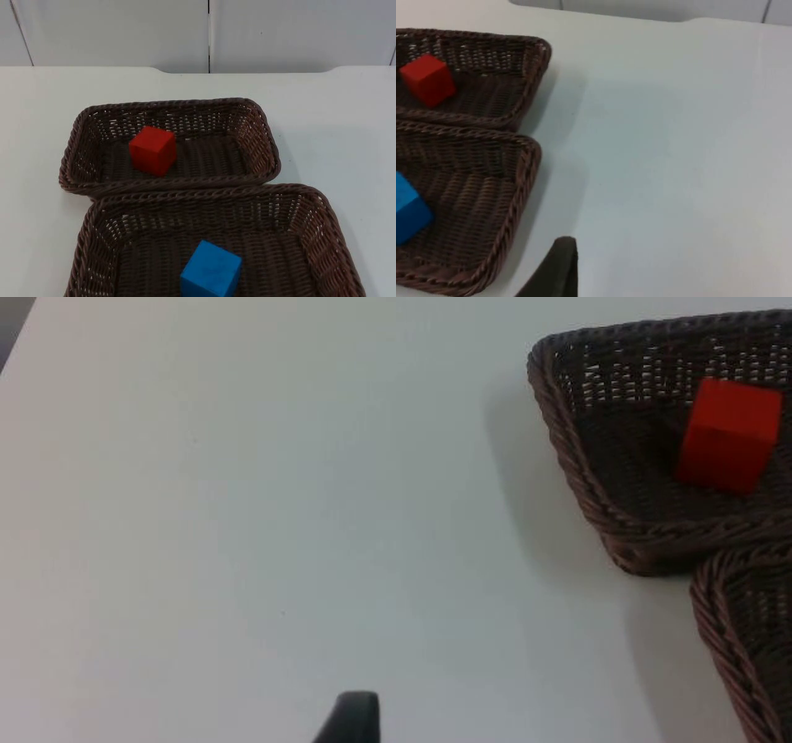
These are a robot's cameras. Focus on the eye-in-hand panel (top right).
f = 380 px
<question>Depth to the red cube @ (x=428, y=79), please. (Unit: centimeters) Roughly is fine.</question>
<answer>Roughly 53 cm from the viewpoint.</answer>
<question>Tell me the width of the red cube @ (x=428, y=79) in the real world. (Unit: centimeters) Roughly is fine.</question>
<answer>Maybe 7 cm.</answer>
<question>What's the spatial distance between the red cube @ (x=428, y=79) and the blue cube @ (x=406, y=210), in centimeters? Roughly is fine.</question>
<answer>Around 21 cm.</answer>
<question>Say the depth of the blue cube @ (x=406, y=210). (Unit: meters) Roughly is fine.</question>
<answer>I'd estimate 0.40 m.</answer>
